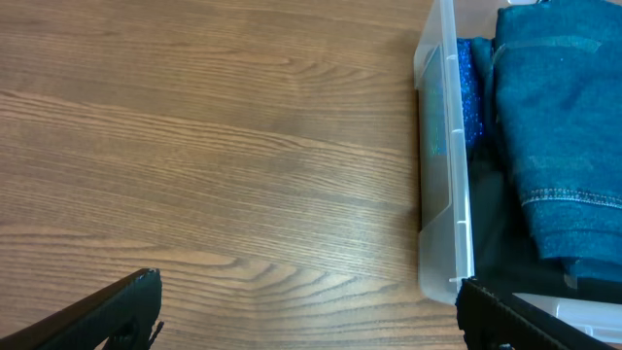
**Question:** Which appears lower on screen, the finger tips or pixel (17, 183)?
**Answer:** The finger tips.

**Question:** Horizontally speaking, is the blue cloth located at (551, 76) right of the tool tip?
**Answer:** Yes.

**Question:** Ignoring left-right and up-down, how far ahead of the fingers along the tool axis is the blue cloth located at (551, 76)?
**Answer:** 26.1 centimetres.

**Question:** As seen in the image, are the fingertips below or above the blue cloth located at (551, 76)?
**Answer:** Below.

